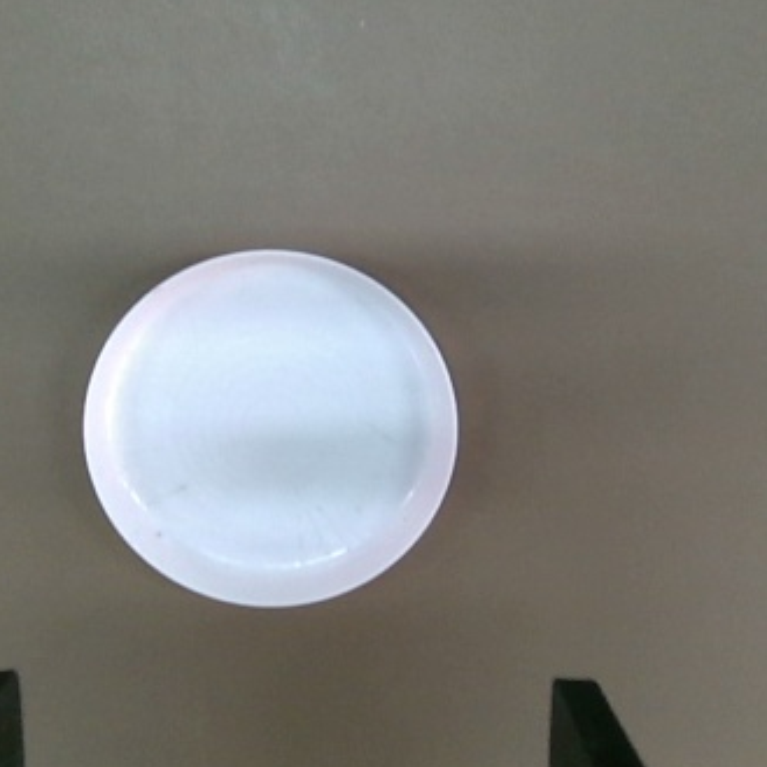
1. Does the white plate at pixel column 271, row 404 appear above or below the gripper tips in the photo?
The white plate at pixel column 271, row 404 appears above the gripper tips in the photo.
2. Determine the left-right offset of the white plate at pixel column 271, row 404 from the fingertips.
That's 2.8 centimeters to the left.
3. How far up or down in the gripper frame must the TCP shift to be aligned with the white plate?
Just 0.9 centimeters up.
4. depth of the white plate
Somewhere near 45.8 centimeters.
